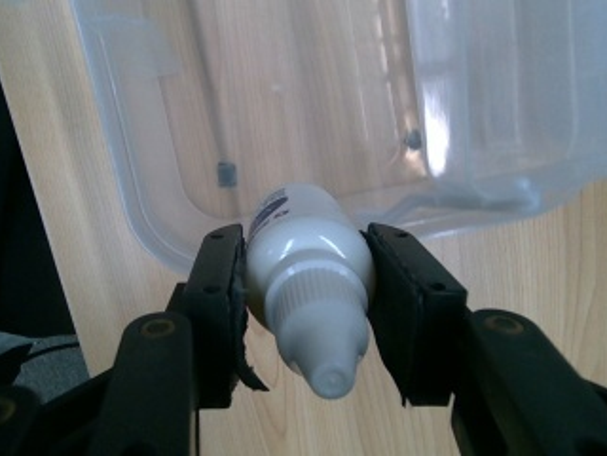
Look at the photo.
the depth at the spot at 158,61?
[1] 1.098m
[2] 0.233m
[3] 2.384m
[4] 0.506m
[2]

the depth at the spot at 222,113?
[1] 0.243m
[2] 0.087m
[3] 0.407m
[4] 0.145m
[1]

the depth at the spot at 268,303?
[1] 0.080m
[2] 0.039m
[1]

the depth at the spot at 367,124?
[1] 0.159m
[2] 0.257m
[2]

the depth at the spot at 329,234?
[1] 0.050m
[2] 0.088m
[2]

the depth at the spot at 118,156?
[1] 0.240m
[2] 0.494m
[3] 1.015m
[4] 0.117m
[1]

